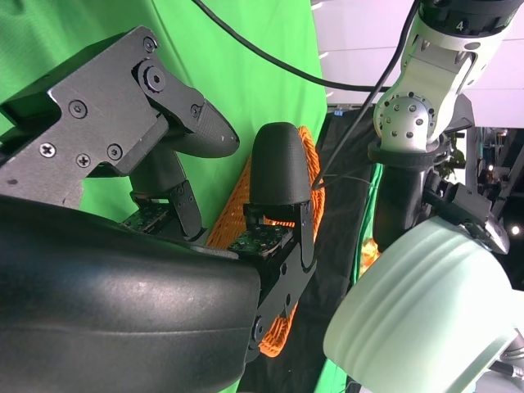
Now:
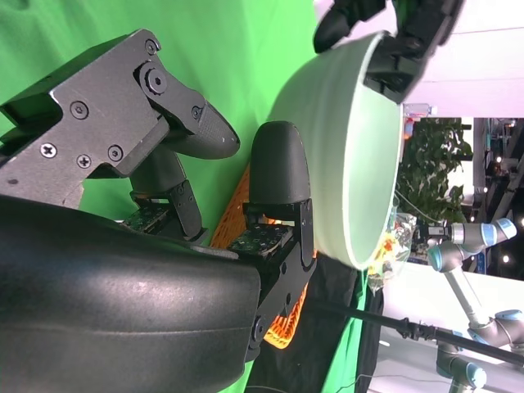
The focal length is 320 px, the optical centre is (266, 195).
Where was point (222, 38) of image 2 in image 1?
[219, 44]
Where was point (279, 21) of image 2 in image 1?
[277, 28]
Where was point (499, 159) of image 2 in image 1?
[491, 167]
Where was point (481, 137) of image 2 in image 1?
[473, 145]
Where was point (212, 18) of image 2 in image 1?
[210, 24]
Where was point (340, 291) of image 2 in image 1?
[332, 298]
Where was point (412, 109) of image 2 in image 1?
hidden
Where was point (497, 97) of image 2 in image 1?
[490, 107]
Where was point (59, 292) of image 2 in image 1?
on the gripper
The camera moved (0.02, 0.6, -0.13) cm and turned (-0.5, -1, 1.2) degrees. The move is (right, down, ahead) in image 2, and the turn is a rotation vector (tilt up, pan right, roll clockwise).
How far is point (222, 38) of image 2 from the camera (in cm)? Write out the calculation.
In image 1: (219, 44)
Lens distortion: small
With the camera's turn undone = (219, 44) rotated by (0.5, 1, -1.2) degrees = (221, 42)
Disparity in y = 42 - 38 = 4 px, too small to triangulate
Estimated depth ~ 37.9 cm
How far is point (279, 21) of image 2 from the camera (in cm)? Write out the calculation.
In image 1: (277, 28)
Lens distortion: small
With the camera's turn undone = (277, 28) rotated by (0.5, 1, -1.2) degrees = (279, 24)
Disparity in y = 24 - 21 = 3 px, too small to triangulate
Estimated depth ~ 51.7 cm
